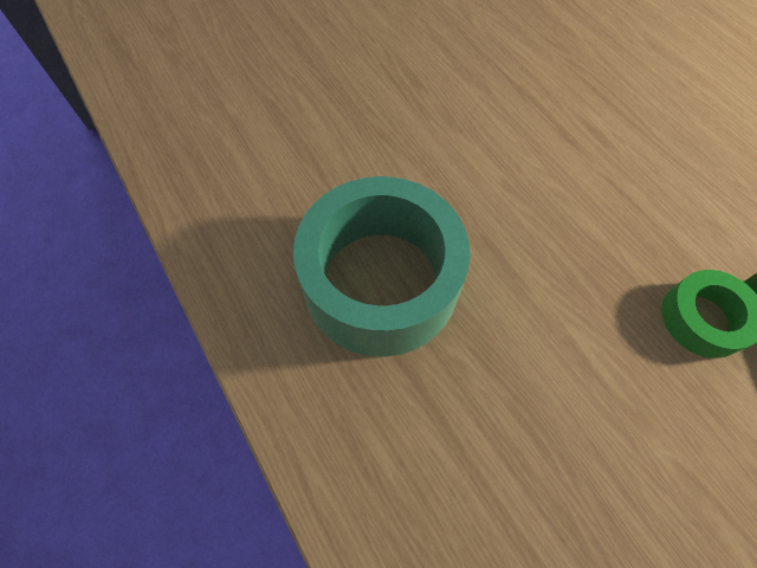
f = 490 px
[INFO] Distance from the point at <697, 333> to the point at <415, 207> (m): 0.190
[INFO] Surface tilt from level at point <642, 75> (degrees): 0
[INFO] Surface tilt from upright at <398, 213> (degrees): 0
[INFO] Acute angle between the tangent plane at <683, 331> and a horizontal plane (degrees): 90
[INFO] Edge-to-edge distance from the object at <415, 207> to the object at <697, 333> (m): 0.136
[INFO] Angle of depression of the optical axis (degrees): 64
